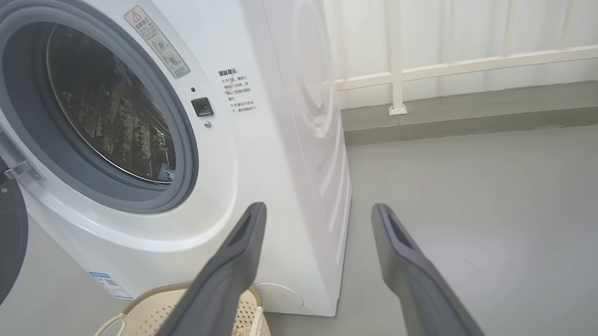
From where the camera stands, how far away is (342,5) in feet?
3.500

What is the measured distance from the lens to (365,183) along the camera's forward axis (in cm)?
90.8

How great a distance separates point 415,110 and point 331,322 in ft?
3.132

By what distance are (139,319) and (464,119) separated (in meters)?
1.162

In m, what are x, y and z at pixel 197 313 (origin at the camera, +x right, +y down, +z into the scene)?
(-0.024, 0.035, 0.062)

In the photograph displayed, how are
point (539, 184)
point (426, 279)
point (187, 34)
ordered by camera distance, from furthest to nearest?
1. point (539, 184)
2. point (187, 34)
3. point (426, 279)

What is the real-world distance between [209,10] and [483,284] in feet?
2.142

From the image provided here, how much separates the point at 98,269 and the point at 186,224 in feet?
1.066

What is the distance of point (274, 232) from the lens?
40.3cm

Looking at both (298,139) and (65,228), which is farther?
(65,228)

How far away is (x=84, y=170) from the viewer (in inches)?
19.79

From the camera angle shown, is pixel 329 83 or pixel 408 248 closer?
pixel 408 248

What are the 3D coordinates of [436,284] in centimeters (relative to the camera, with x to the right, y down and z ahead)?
(3.7, 3.1, 6.7)

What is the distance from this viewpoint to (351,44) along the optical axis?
3.707 ft

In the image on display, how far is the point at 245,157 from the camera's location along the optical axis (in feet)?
1.118

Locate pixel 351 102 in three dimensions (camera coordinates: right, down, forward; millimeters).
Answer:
(248, -309, 1289)

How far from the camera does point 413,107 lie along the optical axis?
119.0cm

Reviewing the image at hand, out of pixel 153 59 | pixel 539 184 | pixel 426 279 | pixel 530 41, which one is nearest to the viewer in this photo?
pixel 426 279

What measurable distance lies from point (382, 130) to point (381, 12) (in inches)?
17.38

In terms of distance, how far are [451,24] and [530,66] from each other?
0.412 meters

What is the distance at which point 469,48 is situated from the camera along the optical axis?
1016 mm

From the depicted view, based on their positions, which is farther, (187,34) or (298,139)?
(298,139)

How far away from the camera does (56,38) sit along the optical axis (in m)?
0.446
